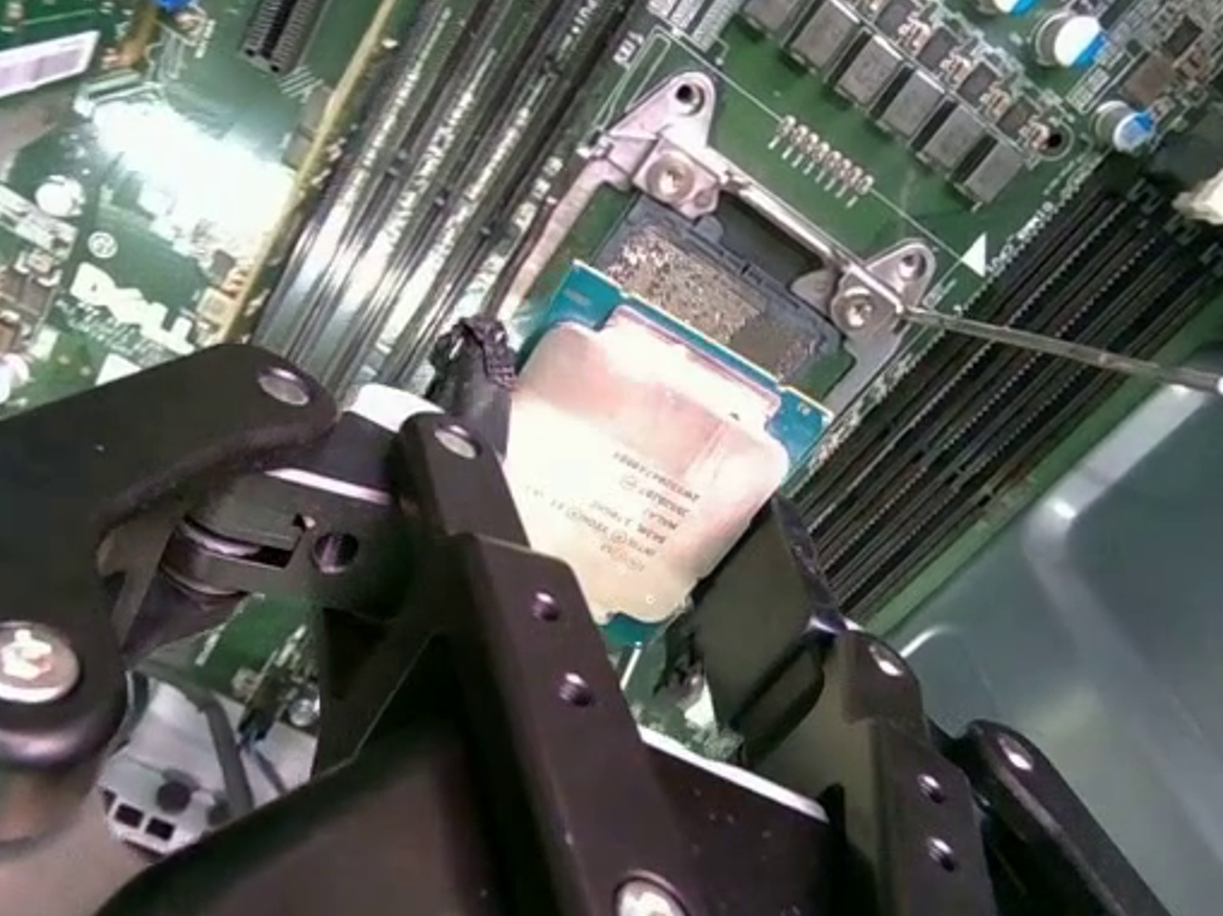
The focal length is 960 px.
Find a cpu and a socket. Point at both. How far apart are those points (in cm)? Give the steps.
Cpu: pixel (659, 453), depth ≈ 14.6 cm
Socket: pixel (743, 275), depth ≈ 19.0 cm
Offset in the image plane ≈ 4.5 cm
Depth offset = 19.0 - 14.6 = 4.4 cm
Distance = √(offset in the image plane² + depth offset²) = √(4.5² + 4.4²) = 6.3 cm
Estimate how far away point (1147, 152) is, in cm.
17.6
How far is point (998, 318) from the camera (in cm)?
19.5
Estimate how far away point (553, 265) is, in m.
0.193
